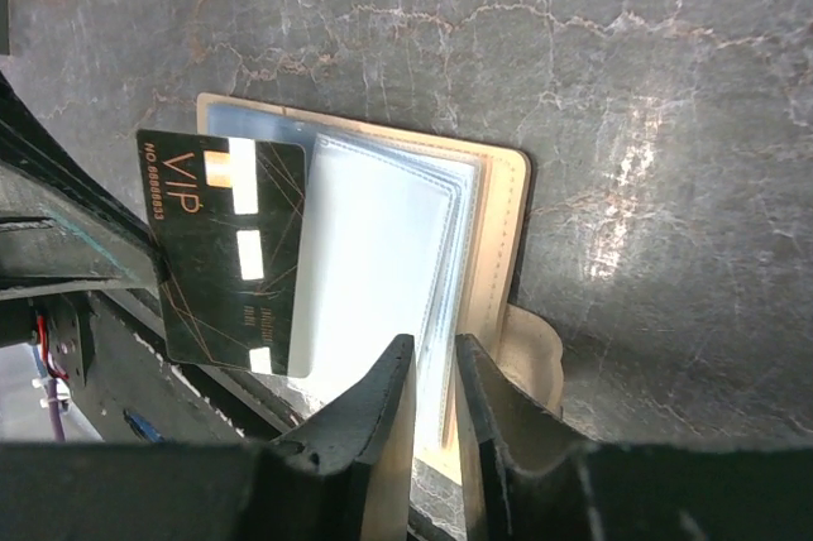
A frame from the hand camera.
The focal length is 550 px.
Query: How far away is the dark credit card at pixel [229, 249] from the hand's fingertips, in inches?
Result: 3.1 in
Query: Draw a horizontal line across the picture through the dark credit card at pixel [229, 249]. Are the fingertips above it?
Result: no
